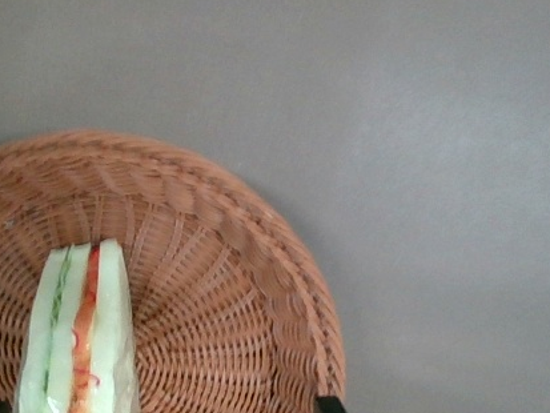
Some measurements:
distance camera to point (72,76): 32.3cm
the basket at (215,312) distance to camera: 32.8cm
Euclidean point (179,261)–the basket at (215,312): 4.0cm
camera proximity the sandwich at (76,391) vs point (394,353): the sandwich at (76,391)
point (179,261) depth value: 32.2cm
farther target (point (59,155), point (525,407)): point (525,407)
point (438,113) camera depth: 34.3cm
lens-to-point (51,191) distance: 30.7cm
